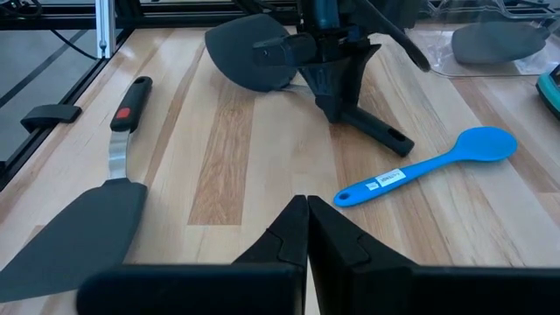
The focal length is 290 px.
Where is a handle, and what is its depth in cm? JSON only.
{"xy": [125, 121], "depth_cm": 29.2}
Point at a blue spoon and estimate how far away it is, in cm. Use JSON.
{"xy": [485, 144], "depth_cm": 28.2}
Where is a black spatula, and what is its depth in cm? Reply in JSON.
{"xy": [80, 245], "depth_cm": 19.7}
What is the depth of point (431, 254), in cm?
21.9
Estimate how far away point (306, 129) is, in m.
0.320
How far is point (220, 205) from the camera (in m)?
0.253
